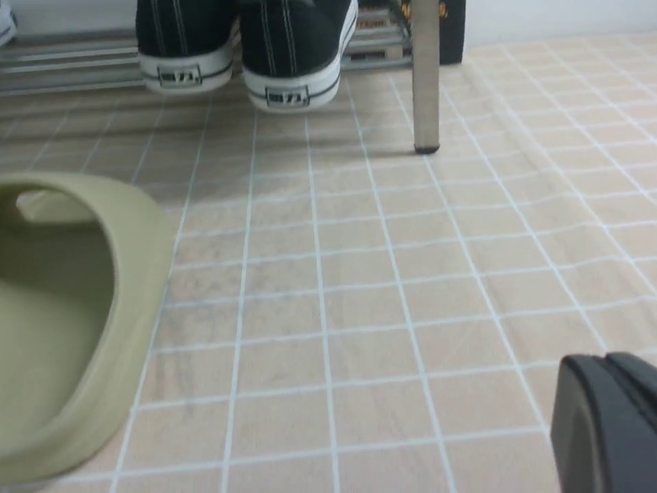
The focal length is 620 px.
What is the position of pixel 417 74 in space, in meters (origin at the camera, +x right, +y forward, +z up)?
(0.068, 0.478, 0.132)

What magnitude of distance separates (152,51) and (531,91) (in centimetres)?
36.2

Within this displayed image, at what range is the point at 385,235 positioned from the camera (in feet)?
1.378

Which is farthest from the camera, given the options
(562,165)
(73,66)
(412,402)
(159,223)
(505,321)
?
(73,66)

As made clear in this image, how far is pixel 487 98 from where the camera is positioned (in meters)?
0.604

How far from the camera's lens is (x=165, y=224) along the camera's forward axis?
41.8 centimetres

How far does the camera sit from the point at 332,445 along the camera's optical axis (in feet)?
0.922

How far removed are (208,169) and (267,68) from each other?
4.92 inches

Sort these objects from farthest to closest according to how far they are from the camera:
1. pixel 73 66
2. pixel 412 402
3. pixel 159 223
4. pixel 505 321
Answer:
pixel 73 66 → pixel 159 223 → pixel 505 321 → pixel 412 402

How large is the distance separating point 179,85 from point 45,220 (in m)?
0.137

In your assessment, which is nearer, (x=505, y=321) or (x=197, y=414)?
(x=197, y=414)

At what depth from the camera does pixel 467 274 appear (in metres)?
0.378

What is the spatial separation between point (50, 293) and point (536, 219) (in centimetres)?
31.2

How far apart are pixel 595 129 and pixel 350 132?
0.211 meters

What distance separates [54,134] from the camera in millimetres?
603

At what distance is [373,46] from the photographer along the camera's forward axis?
0.624 meters

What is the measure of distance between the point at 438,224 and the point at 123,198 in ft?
0.675

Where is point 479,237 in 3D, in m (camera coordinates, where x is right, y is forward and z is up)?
(0.100, 0.410, 0.006)

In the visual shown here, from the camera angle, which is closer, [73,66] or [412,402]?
[412,402]

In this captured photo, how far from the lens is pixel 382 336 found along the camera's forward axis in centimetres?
33.8

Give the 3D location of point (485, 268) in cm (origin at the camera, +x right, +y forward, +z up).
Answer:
(9.7, 38.2, -1.3)

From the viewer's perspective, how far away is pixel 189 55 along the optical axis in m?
0.448

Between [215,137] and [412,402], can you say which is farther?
[215,137]
